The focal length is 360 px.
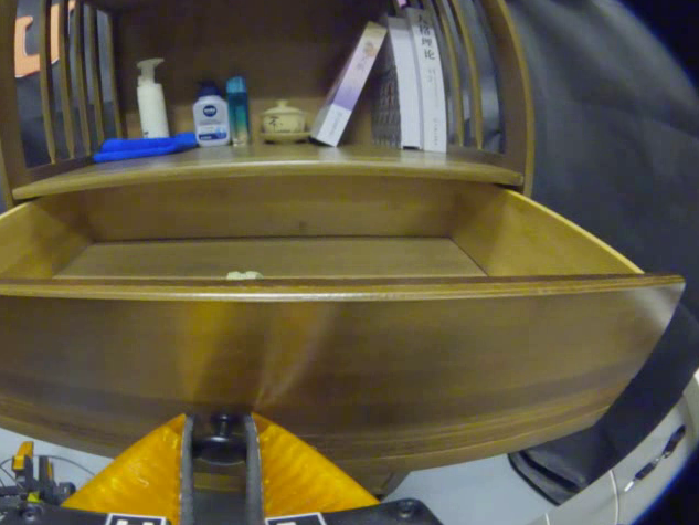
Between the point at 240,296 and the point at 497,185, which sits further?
the point at 497,185

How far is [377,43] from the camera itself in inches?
16.94

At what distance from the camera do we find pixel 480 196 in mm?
387

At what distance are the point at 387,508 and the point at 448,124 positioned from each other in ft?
1.735

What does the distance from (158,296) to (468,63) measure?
1.529ft

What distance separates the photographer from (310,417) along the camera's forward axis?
13.8 centimetres

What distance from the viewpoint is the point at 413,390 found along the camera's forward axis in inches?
5.47

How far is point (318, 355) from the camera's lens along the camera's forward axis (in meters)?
0.123

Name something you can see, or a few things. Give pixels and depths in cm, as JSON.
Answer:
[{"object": "drawer knob", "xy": [220, 424], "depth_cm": 12.0}]

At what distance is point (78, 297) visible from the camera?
9.9 centimetres

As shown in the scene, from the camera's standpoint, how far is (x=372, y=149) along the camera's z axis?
47.6cm

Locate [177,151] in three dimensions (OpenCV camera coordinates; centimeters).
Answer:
(-23.7, -19.1, 46.2)

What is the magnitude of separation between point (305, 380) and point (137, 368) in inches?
2.58

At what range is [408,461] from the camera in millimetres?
166

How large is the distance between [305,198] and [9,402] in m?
0.365

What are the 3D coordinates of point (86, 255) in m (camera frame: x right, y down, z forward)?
(-0.319, -0.015, 0.360)

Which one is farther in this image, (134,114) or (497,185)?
(134,114)

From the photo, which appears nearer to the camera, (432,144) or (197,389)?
(197,389)
